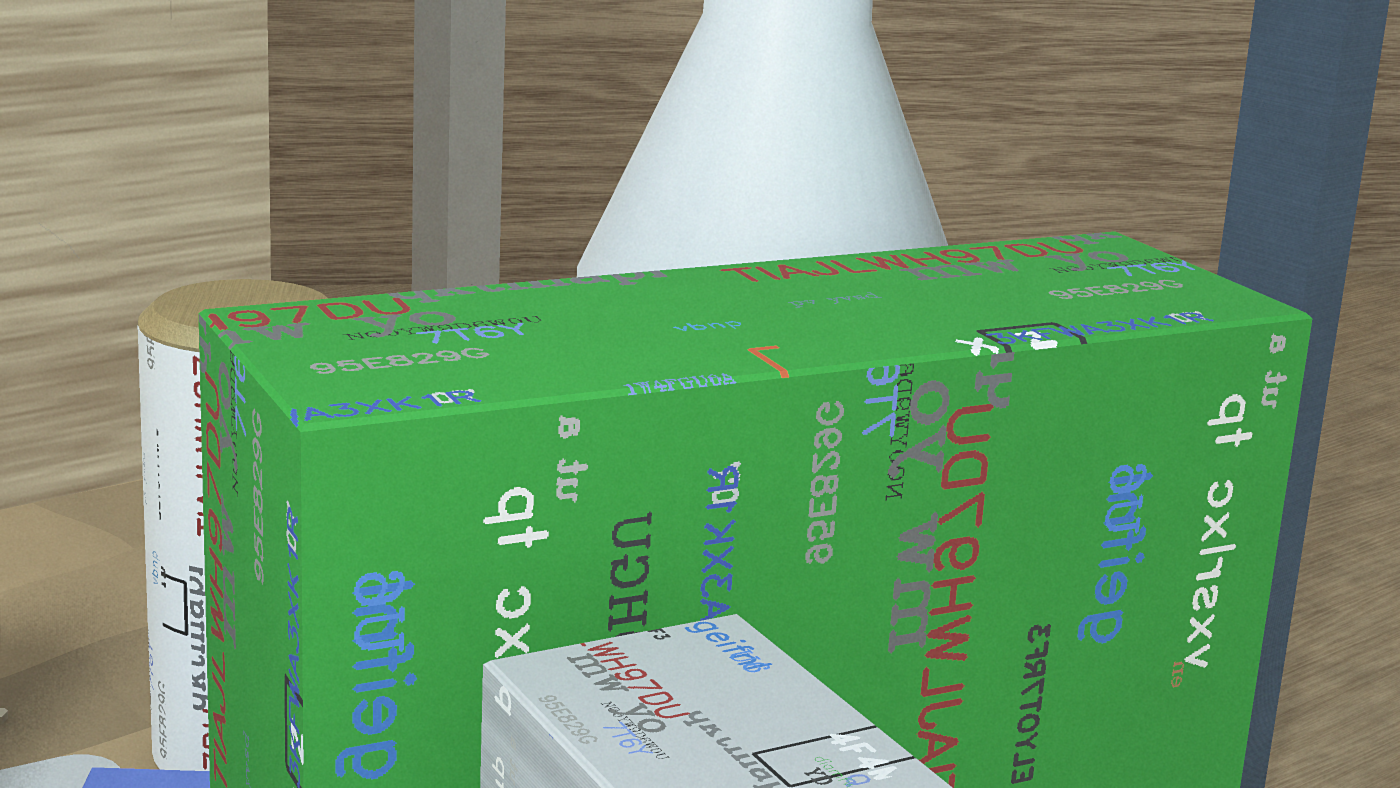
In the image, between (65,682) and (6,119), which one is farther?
(6,119)

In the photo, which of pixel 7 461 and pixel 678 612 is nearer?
pixel 678 612

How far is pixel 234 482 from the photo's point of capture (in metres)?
0.316

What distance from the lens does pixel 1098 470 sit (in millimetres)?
345

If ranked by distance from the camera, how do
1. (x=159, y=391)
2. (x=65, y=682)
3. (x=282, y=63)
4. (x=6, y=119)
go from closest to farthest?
(x=159, y=391), (x=65, y=682), (x=6, y=119), (x=282, y=63)

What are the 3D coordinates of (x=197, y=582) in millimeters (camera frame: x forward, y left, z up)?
(562, 130, -49)

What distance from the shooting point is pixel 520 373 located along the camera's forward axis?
0.305m

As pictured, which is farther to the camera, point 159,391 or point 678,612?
point 159,391

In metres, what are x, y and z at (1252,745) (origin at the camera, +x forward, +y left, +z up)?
(1.749, -0.446, -0.283)

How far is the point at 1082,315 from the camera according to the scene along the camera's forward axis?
347 millimetres

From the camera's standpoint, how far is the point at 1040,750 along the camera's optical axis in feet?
1.178

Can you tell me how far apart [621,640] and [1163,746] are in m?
0.126

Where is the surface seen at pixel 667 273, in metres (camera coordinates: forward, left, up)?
(0.357, 0.005, 0.020)

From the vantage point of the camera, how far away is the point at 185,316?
551mm

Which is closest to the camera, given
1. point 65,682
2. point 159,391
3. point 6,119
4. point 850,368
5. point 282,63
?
point 850,368

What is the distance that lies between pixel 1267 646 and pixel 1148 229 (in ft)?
6.106

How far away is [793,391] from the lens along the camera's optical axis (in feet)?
1.029

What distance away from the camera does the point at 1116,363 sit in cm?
33.9

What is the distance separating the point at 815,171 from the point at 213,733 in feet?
0.475

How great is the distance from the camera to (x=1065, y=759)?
36.2 cm

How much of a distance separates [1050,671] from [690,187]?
11.1 centimetres

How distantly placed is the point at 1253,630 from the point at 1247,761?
144.5cm

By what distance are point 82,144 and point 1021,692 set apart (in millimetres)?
642
